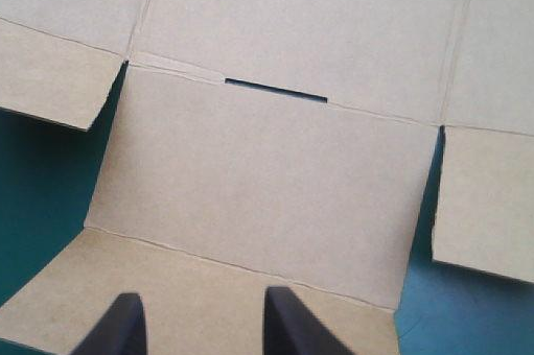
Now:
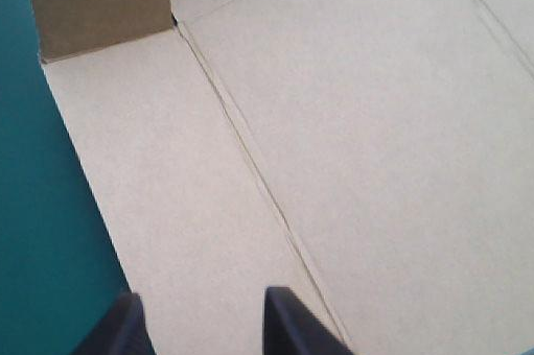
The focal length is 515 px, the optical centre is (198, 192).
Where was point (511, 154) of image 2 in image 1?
[487, 19]
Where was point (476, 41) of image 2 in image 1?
out of view
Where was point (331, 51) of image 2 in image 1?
out of view
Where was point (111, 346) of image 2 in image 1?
on the gripper
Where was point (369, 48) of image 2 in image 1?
out of view
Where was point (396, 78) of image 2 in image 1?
out of view
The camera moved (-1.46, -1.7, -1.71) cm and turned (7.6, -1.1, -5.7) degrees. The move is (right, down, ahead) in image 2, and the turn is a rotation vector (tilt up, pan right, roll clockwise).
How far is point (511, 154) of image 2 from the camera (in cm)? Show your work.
In image 1: (487, 19)
Lens distortion: small
Without the rotation = (487, 19) rotated by (-7.6, 1.1, 5.7) degrees = (503, 120)
Shift in y = 120 - 154 = -34 px
Pixels from centre = 120 - 192 = -72 px
Depth = (focal length * move down - pixels from centre * move ahead) / shift = (515 * (-1.7) - (-72) * (-1.71)) / (-34) = (-875.5 - 123.12) / (-34) = -998.62 / (-34) = 29.4 cm
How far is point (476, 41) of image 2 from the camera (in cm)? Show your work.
In image 1: out of view, so can't triangulate
Depth by eye: about 32.0 cm
